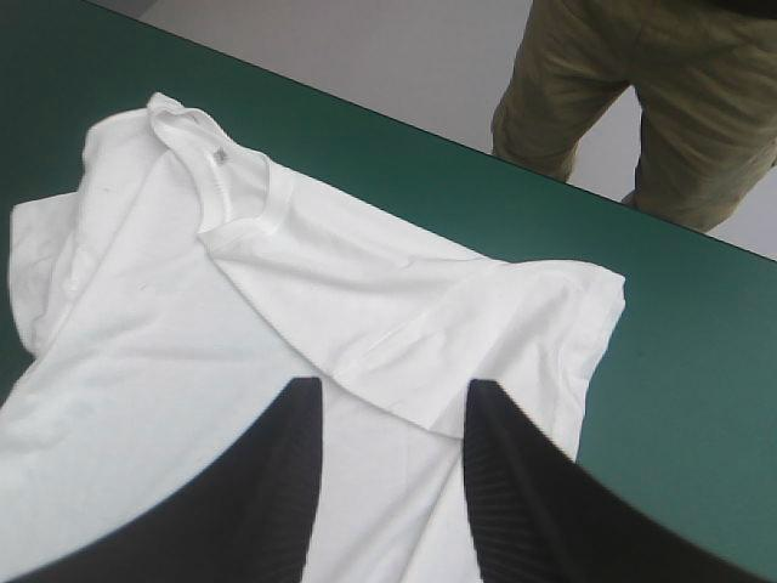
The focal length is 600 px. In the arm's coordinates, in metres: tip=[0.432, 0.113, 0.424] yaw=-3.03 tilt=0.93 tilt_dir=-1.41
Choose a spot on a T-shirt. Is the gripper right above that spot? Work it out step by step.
T-shirt: at (243, 315)
Spot straight below the gripper: (414, 581)
Error right in the image ≈ -0.147 m
Error up in the image ≈ 0.201 m
Image right, in the arm's axes = (cos(yaw), sin(yaw)) = (cos(-3.03), sin(-3.03)) = (-0.994, -0.111)
Image up, in the arm's axes = (-sin(yaw), cos(yaw)) = (0.111, -0.994)
Move = error right × image right + error up × image up = -0.147 × (-0.994, -0.111) + 0.201 × (0.111, -0.994) = (0.168, -0.183) m
New position = tip + move = (0.432, 0.113) + (0.168, -0.183) = (0.600, -0.070) m
Length of the move = √(0.168² + (-0.183)²) = 0.248 m
Lined up (within 0.02 m)? 0.248 ≥ 0.02, so no
